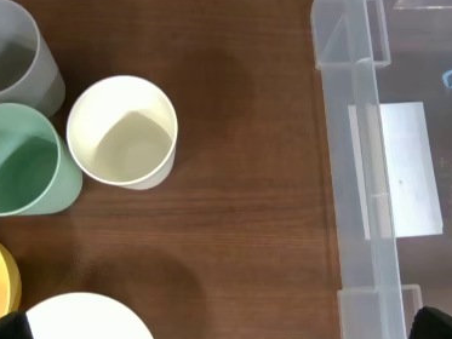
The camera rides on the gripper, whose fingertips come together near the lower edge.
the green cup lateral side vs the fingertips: left
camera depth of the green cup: 330 millimetres
